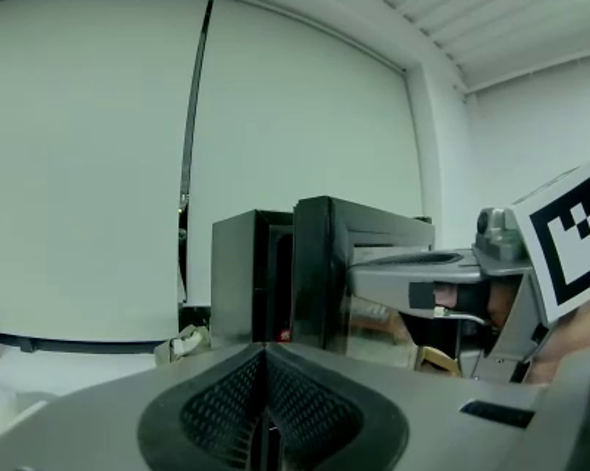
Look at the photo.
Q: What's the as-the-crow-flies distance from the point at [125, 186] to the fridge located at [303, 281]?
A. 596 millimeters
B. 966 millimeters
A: B. 966 millimeters
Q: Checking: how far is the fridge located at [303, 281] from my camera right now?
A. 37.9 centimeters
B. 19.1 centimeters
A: B. 19.1 centimeters
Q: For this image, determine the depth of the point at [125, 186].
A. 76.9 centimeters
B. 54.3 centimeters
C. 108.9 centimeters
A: A. 76.9 centimeters
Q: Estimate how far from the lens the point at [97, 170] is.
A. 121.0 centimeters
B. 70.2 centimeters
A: B. 70.2 centimeters
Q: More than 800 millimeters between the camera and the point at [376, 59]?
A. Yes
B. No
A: A. Yes
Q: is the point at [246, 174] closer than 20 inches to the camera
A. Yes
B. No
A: B. No
